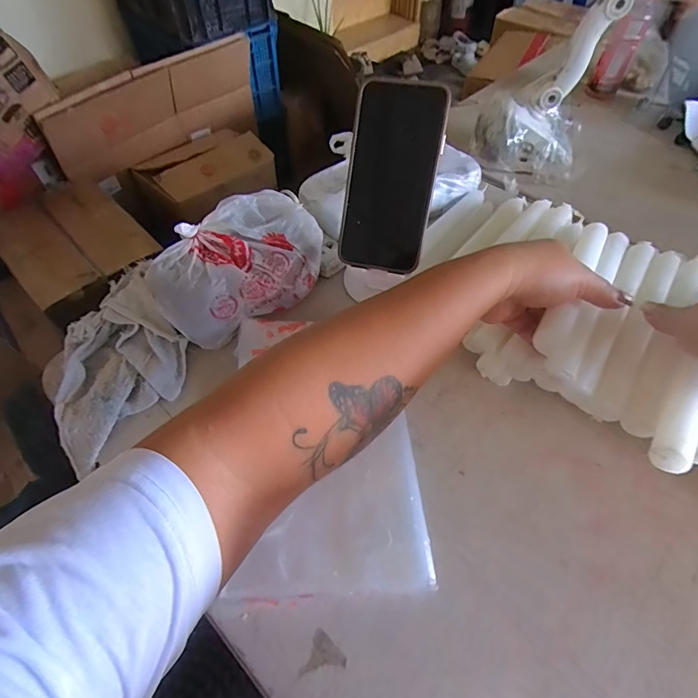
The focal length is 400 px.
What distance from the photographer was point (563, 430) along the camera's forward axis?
1.183 feet

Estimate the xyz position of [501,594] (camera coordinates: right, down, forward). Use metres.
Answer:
(0.112, 0.181, 0.290)

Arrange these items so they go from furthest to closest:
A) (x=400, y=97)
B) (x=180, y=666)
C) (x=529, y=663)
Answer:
1. (x=180, y=666)
2. (x=400, y=97)
3. (x=529, y=663)

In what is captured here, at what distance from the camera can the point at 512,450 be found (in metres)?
0.356

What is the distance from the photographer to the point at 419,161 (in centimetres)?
37.8

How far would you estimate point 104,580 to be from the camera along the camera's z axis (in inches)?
5.96

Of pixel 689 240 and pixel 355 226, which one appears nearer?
pixel 355 226

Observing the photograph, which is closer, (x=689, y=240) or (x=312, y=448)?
(x=312, y=448)

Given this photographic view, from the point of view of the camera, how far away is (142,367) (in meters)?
0.397

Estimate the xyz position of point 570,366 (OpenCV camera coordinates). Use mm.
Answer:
(164, 14, 300)

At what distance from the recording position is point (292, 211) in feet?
1.394

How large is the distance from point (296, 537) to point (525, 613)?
0.574ft

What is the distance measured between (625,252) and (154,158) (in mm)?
1566

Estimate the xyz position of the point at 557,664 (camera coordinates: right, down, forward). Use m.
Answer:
(0.140, 0.213, 0.264)

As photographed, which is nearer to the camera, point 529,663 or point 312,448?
point 312,448

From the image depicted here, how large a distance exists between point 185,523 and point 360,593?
6.65 inches

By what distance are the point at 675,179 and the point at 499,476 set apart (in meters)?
0.576

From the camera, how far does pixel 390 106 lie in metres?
0.372

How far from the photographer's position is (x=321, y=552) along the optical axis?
0.299 metres

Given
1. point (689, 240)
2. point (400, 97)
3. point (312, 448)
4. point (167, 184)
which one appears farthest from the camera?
point (167, 184)

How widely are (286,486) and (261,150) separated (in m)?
1.460

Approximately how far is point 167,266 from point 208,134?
4.851 feet

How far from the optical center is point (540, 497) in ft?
1.086
